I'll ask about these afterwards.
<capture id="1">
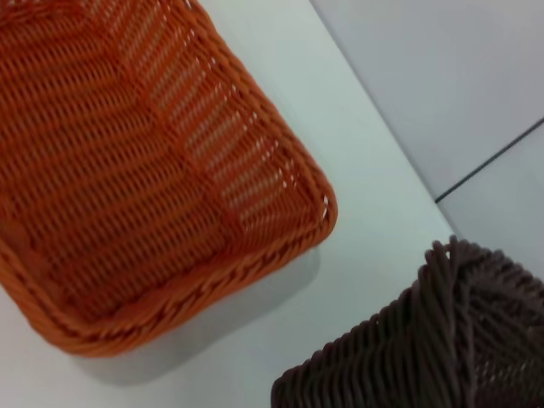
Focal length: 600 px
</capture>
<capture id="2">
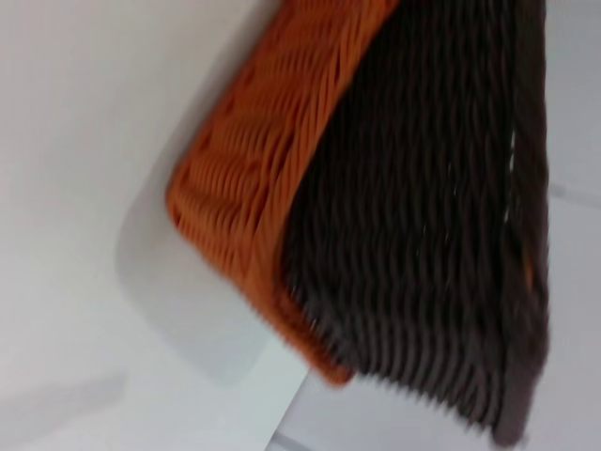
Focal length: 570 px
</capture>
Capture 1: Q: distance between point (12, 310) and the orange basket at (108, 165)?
I get 0.114 m.
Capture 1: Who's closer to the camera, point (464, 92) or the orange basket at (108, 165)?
The orange basket at (108, 165), I think.
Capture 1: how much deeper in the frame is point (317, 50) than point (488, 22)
by 0.105 m
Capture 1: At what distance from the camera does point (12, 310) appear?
That's 0.360 m.
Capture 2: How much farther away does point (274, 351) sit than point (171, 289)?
That's about 0.153 m.
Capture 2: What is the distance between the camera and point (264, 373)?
0.470 m, roughly.
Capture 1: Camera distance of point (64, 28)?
The depth is 0.459 m.
